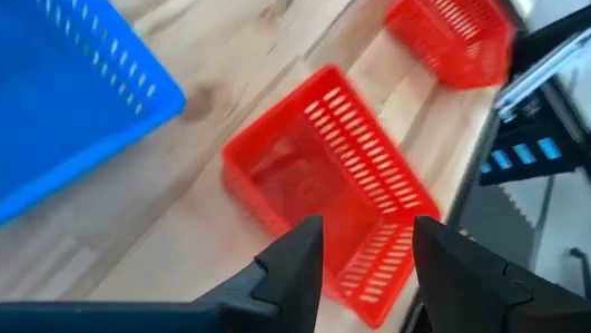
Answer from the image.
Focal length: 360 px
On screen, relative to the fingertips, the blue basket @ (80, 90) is higher.
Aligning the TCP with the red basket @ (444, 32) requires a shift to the right.
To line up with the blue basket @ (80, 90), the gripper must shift left.
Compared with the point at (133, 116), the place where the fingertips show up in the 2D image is lower.
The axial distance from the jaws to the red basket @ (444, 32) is 30.2 cm.
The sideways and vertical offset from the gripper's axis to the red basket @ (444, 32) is 9.5 cm right and 6.2 cm up.
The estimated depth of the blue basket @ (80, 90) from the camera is 21.4 cm.
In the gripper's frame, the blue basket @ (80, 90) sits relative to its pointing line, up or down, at 2.7 cm up.
